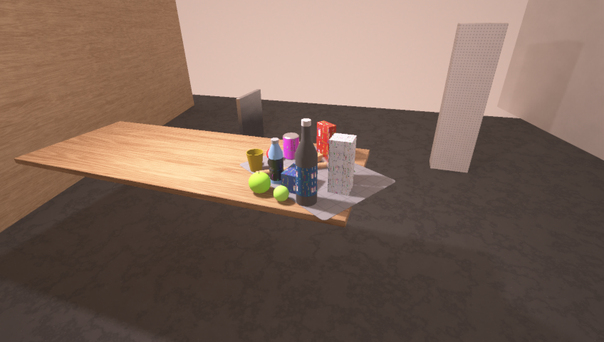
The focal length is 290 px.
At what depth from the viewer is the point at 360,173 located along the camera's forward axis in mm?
1245

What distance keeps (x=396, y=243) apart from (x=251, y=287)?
1.076 meters

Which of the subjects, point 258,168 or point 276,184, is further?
point 258,168

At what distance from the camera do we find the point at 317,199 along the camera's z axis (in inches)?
42.16

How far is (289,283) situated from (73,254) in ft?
5.153

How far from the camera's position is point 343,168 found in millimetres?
1045

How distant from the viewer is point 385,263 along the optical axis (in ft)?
6.506

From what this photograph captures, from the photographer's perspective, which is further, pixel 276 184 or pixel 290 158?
pixel 290 158

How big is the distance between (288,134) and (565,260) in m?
2.098

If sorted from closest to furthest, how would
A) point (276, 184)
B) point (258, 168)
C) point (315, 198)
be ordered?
point (315, 198) < point (276, 184) < point (258, 168)

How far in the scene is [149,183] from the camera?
1.193 metres

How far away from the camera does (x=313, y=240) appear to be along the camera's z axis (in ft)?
7.207

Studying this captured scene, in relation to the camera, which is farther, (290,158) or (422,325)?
(422,325)

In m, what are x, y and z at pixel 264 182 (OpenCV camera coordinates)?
(-0.137, 0.043, 1.076)

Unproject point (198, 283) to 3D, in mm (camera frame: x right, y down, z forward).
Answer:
(-651, 709, 1846)

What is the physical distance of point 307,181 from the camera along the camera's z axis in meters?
0.983

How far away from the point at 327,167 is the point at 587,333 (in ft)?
5.384

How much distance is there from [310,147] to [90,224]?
7.698ft

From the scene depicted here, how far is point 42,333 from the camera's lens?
5.135ft

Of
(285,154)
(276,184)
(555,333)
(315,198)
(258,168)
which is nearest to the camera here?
(315,198)

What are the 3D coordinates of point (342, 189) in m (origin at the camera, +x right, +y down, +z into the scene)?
(0.151, 0.070, 1.085)

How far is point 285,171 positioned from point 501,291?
1.596 m

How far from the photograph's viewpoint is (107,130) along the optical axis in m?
1.780
